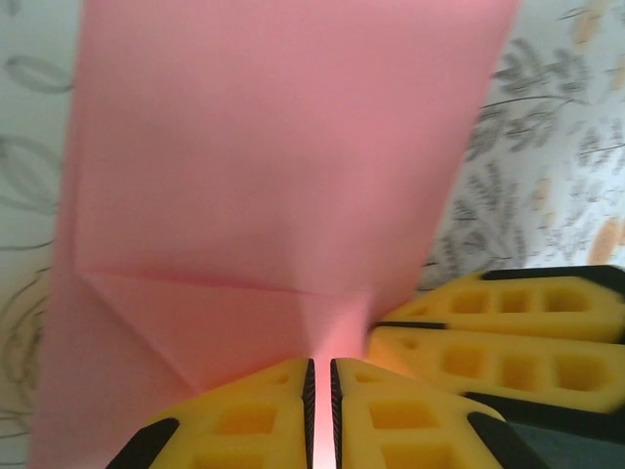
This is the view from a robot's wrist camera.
the paper at pixel (273, 147) camera range: 8.0 centimetres
estimated depth of the point at (299, 147): 8.3 centimetres
more distant of the point at (428, 145) / the point at (501, 211): The point at (501, 211)
the point at (97, 347) depth estimate: 7.0 centimetres
the point at (417, 68) distance from viewpoint: 9.6 centimetres
farther from camera (the point at (21, 286) vs the point at (331, 125)): The point at (331, 125)
